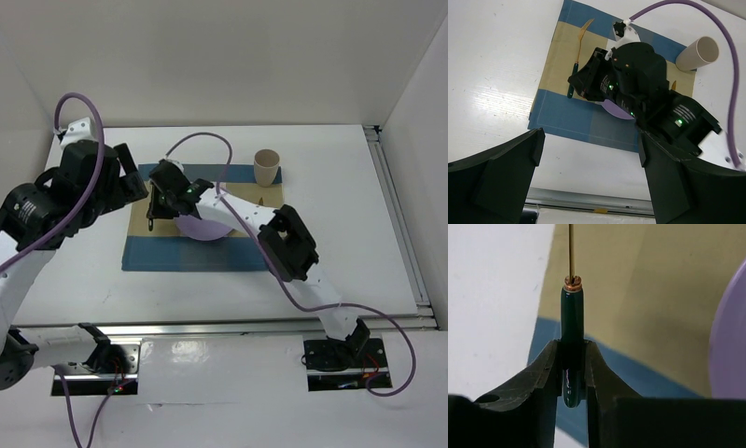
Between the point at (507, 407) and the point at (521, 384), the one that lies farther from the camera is the point at (521, 384).
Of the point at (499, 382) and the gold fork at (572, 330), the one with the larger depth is the point at (499, 382).
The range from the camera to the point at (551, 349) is 12.9 cm.
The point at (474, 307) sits 29.1 cm from the camera.
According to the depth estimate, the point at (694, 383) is 19.3 cm from the camera.
